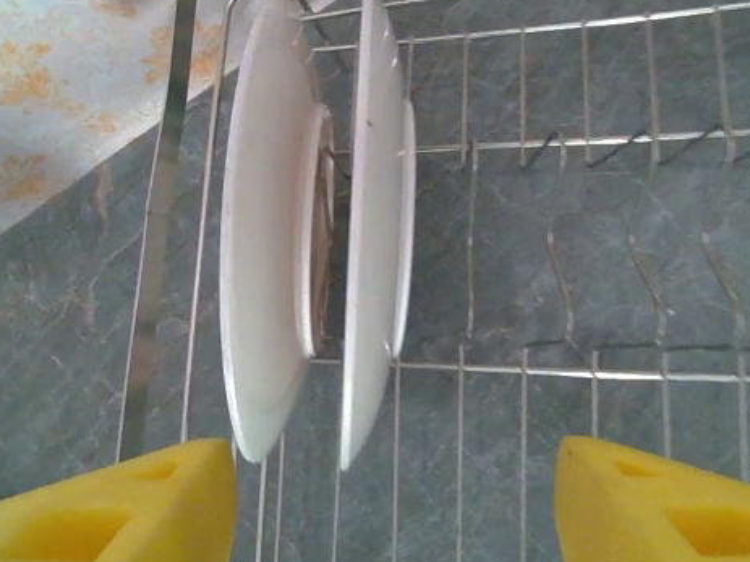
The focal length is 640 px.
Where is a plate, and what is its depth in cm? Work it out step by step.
Position in the image: (276, 217)
Opposite edges: (257, 461), (292, 15)
Size in pixels = √((292 - 257)² + (461 - 15)²) = 447 px
Physical size ≈ 15.1 cm
Depth = focal length × physical size / size in pixels = 640 × 15.1 / 447 = 21.6 cm
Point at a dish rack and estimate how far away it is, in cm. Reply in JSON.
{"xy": [661, 225], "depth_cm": 31.0}
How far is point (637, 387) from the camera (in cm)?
30.0
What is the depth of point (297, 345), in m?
0.230
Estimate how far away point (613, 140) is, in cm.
30.7
